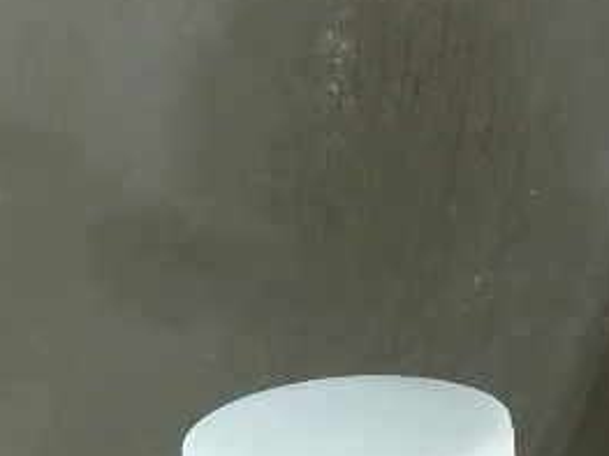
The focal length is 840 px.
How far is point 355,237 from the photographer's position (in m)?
0.23

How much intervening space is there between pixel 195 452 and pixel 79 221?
0.12 metres

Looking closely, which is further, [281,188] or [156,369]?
[156,369]

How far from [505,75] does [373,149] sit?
40 mm

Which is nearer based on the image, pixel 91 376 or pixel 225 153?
pixel 225 153

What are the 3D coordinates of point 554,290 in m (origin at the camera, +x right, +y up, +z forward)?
(0.070, -0.016, 0.228)

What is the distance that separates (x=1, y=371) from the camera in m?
0.26

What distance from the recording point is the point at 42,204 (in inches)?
9.30

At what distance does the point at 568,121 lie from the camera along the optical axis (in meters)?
0.21

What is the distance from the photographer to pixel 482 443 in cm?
12.3

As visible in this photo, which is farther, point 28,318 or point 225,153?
point 28,318

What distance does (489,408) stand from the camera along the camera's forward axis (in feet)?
0.45

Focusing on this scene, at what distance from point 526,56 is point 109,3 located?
108 millimetres

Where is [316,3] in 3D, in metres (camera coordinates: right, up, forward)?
(0.003, 0.058, 0.211)

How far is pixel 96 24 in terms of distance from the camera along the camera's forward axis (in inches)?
8.56

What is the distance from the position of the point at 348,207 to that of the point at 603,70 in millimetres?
77

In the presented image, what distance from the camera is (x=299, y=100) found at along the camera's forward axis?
0.22 m

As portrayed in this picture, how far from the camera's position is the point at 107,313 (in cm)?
24.6

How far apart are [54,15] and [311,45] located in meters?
0.07

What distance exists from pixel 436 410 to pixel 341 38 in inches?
4.33

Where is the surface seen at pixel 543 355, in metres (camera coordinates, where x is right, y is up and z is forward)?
(0.069, -0.036, 0.235)
